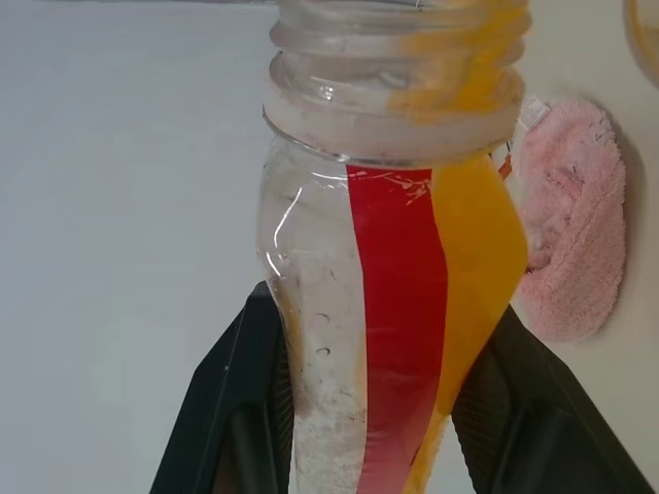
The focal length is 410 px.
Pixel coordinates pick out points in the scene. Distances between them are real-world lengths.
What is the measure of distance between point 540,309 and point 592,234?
65 mm

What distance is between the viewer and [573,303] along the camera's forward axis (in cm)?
29.5

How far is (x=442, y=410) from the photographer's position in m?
0.070

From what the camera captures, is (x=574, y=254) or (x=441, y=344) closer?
(x=441, y=344)

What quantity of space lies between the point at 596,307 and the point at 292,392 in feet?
1.016

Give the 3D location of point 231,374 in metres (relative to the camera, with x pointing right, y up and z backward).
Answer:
(-0.016, -0.021, -0.064)

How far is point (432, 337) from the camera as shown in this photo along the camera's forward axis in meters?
0.062

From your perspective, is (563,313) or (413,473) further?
(563,313)

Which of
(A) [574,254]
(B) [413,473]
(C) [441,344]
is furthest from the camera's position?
(A) [574,254]

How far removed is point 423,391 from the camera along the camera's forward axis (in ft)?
0.216

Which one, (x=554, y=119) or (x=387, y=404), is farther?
(x=554, y=119)

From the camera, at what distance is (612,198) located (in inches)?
11.26

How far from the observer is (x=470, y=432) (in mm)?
77

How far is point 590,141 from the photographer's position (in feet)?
1.042

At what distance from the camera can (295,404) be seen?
3.09 inches

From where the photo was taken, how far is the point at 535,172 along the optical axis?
384 mm

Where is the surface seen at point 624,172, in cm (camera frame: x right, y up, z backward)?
(21.1, 5.3, -28.9)

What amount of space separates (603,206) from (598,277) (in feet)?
0.170

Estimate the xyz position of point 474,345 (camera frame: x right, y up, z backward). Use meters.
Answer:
(0.023, -0.016, -0.065)

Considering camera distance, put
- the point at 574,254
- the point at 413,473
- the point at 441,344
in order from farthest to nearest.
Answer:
1. the point at 574,254
2. the point at 413,473
3. the point at 441,344

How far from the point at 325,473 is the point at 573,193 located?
316 mm

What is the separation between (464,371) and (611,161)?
30.0 cm

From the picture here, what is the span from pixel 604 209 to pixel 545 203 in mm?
68
